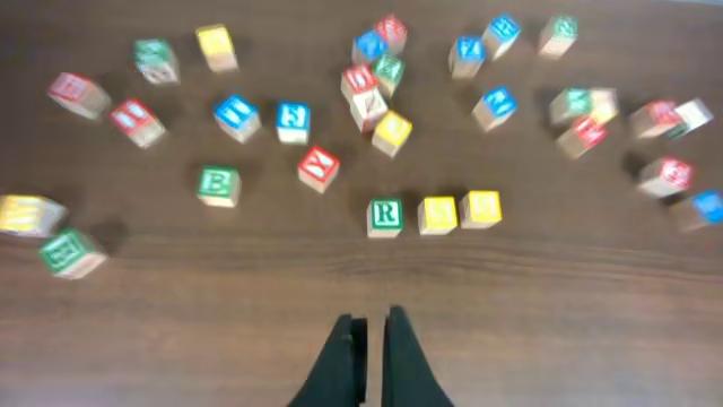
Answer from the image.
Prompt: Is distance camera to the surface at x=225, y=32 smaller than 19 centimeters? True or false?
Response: False

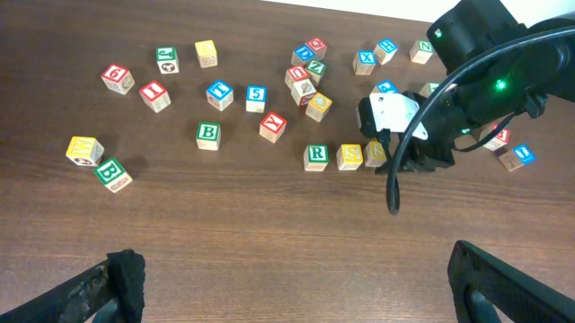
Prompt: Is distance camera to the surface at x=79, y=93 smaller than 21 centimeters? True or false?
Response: False

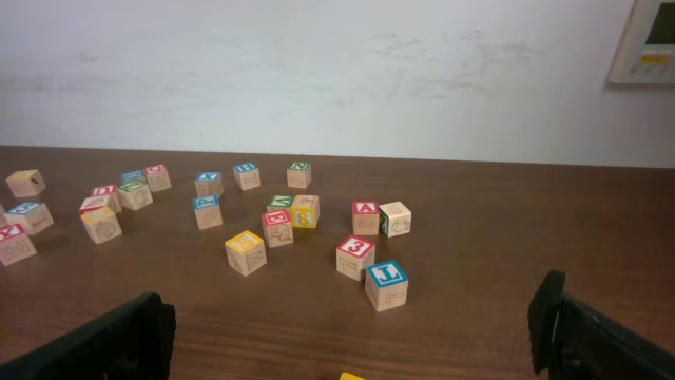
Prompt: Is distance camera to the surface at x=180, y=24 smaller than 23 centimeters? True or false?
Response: False

